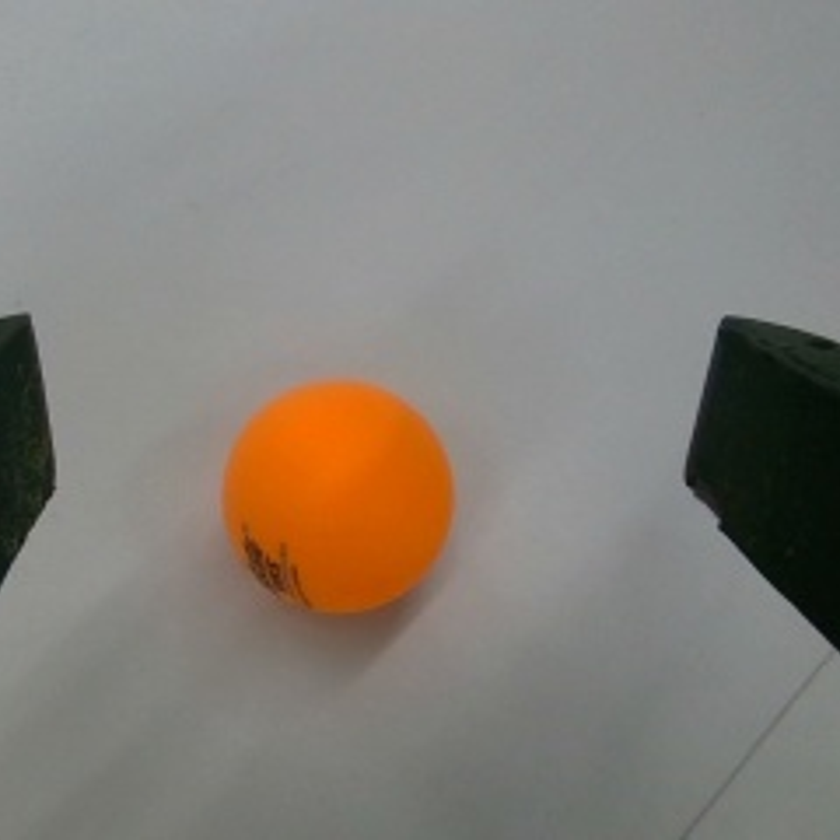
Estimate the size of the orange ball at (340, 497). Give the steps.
Physical size ≈ 3.7 cm
Opposite edges: (225, 497), (453, 497)
Size in the image = 453 − 225 = 228 px
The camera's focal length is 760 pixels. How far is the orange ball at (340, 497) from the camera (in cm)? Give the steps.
Depth = focal length × physical size / size in the image = 760 × 3.7 / 228 = 12.3 cm
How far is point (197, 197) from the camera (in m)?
0.176
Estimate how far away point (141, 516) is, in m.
0.148
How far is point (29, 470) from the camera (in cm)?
9.2
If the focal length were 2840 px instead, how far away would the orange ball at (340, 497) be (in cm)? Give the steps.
Depth = focal length × physical size / size in the image = 2840 × 3.7 / 228 = 46.1 cm
